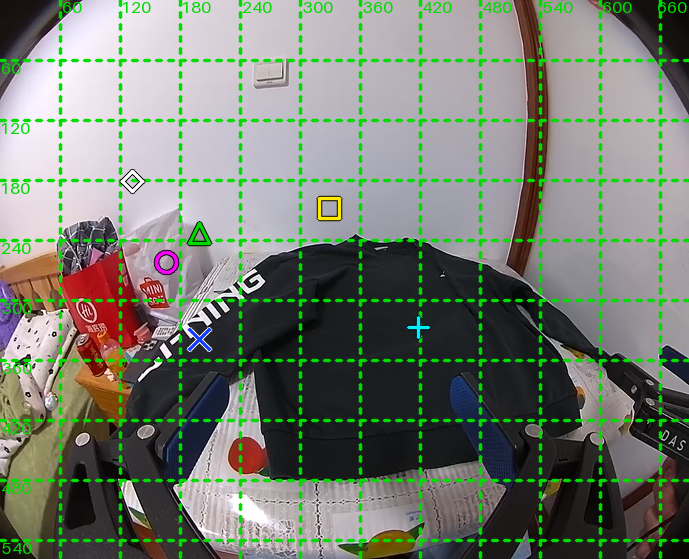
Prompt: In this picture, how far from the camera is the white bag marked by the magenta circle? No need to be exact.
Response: 588 mm.

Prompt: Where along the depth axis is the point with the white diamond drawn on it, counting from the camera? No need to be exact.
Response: 562 mm.

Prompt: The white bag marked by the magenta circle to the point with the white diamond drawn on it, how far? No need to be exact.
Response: 315 mm.

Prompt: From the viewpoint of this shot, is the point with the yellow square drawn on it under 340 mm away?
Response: No.

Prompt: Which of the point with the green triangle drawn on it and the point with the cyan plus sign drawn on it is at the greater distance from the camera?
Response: The point with the green triangle drawn on it.

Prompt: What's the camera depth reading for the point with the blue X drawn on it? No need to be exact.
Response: 407 mm.

